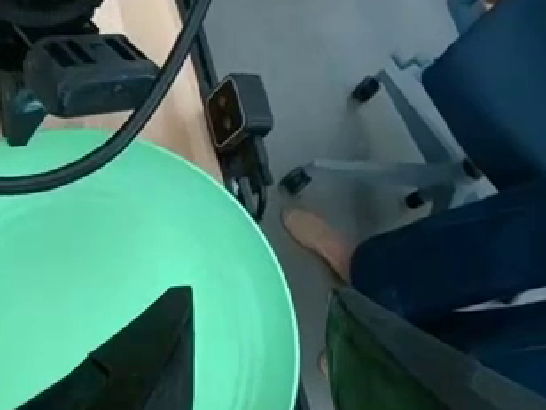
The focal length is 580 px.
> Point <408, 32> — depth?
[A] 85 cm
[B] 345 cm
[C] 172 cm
[C] 172 cm
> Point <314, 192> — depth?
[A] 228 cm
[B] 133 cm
[B] 133 cm
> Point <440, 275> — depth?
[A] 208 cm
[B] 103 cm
[B] 103 cm
